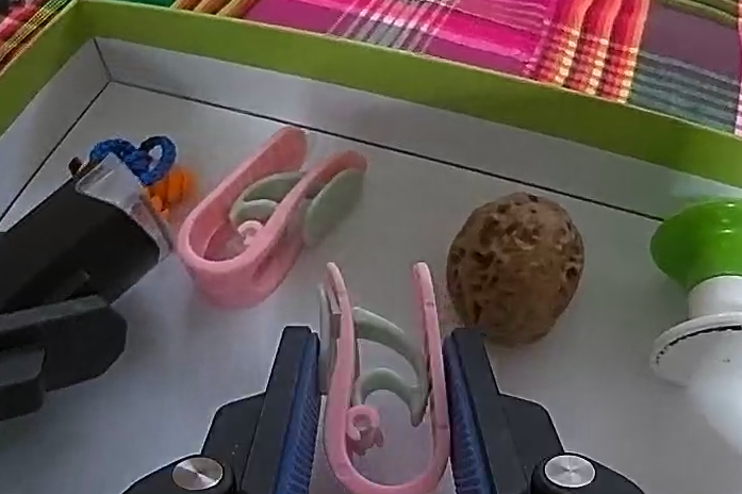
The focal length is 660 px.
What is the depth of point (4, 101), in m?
0.16
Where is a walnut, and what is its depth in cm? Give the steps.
Position in the image: (517, 268)
Edge pixels: (457, 231), (570, 302)
Span in the image = sqrt((570 - 457)^2 + (302 - 231)^2) = 133 px
Real span ≈ 2.8 cm
Distance from the camera = focal length * real span / span in the image = 660 * 2.8 / 133 = 13.9 cm
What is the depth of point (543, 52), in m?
0.20
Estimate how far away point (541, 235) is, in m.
0.13
